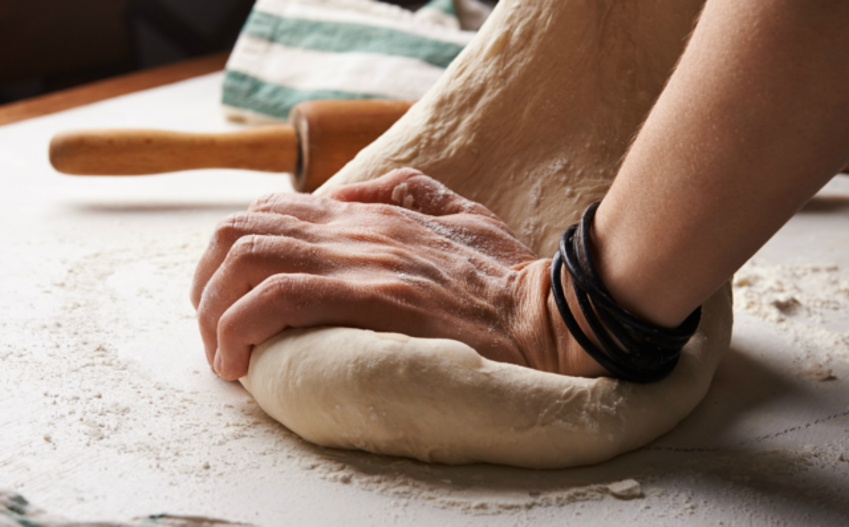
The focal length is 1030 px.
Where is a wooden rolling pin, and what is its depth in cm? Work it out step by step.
Pixel: (236, 150)
Edges: (51, 161), (411, 105)
Size in pixels = sqrt((411 - 51)^2 + (161 - 105)^2) = 364 px
True size: about 20.0 cm
Depth = focal length * true size / size in pixels = 1030 * 20.0 / 364 = 56.6 cm
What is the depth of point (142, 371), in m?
0.360
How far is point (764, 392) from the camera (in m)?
0.365
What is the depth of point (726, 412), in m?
0.350
